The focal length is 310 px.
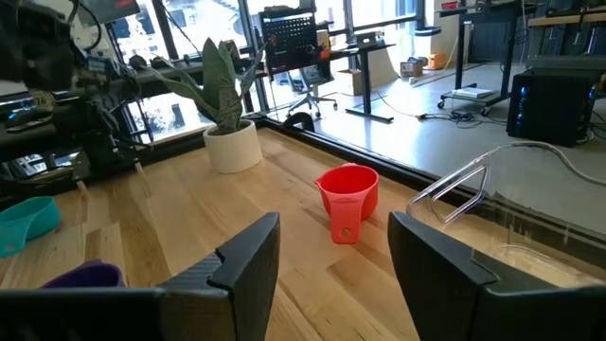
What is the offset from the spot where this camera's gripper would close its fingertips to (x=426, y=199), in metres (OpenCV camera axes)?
(0.079, 0.003, 0.123)

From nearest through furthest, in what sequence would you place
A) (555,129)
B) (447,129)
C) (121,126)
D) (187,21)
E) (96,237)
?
1. (96,237)
2. (121,126)
3. (555,129)
4. (447,129)
5. (187,21)

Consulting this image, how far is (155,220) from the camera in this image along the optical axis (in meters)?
0.462

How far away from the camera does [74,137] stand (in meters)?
0.593

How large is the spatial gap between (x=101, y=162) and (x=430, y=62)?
15.583 ft

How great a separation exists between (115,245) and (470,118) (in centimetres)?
318.3

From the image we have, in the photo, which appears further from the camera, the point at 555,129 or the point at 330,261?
the point at 555,129

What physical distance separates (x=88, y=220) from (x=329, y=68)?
3.204 m

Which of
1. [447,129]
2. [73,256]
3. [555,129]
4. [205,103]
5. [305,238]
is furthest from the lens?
[447,129]

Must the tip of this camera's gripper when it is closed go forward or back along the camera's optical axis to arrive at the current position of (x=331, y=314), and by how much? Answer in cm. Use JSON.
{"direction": "forward", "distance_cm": 16.2}

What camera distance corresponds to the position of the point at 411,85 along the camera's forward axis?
14.127 ft

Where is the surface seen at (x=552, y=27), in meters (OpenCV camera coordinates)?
(1.933, -1.135, 2.413)

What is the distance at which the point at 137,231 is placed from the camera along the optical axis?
439 mm

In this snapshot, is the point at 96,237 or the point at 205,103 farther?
the point at 205,103

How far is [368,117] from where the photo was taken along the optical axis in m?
3.407

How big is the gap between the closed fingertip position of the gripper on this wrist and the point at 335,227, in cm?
22.9

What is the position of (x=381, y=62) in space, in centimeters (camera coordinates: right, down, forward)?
(92.9, -138.9, 394.9)

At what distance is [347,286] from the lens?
0.974ft

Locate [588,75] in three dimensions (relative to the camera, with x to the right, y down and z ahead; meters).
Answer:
(1.937, -0.662, 2.108)

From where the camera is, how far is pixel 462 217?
14.28 inches

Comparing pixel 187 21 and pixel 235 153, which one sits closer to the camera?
pixel 235 153

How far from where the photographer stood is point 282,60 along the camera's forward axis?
2351mm

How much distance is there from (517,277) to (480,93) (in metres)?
3.650

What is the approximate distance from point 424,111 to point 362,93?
832mm

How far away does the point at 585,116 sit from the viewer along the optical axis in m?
2.175

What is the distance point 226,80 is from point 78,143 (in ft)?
1.168

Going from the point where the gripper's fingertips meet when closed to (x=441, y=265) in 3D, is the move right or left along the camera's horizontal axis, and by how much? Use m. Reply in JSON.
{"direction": "right", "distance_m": 0.020}
